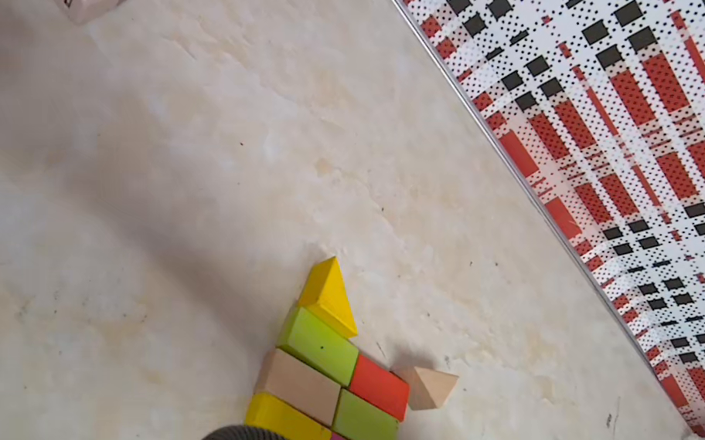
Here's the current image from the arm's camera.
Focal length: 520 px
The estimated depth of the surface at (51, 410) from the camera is 25 cm.
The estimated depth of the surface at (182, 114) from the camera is 37 cm.
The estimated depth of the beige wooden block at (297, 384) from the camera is 34 cm.
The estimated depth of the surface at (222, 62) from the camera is 40 cm.
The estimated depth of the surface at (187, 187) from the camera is 35 cm.
